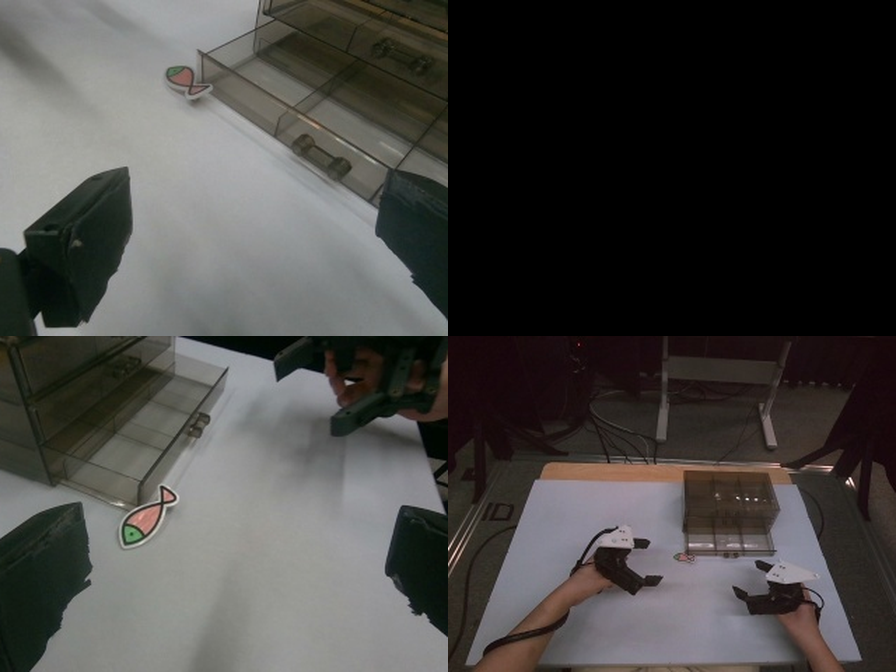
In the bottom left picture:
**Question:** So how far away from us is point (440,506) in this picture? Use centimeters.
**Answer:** Around 29.8 cm.

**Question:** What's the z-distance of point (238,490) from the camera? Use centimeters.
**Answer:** Around 26.2 cm.

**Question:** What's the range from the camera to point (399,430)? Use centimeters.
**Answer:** Around 38.7 cm.

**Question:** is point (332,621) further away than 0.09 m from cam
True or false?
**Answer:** True.

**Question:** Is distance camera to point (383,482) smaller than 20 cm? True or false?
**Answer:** False.

